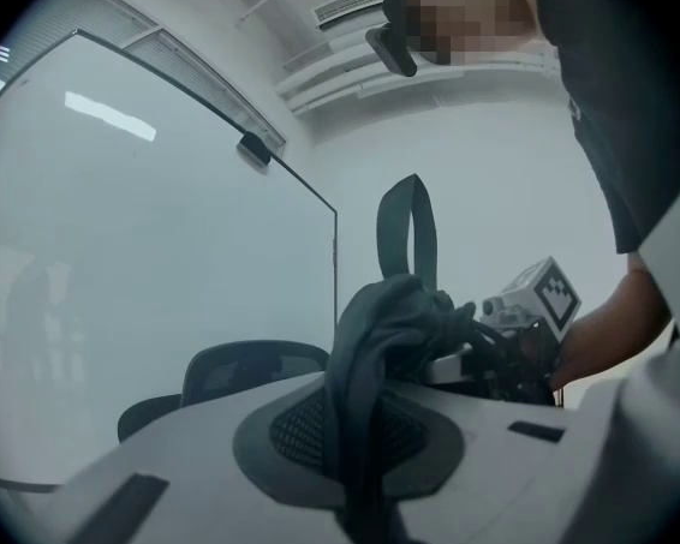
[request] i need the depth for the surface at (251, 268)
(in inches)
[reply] Somewhere near 18.2 inches.
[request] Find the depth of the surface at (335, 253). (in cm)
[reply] Close to 88.2 centimeters.
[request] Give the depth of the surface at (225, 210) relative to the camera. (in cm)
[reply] Estimated at 40.7 centimeters.
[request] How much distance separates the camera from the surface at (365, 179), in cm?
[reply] The depth is 110.7 centimeters.
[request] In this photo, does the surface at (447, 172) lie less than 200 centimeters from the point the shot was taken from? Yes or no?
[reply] Yes.
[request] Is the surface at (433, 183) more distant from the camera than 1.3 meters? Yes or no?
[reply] No.
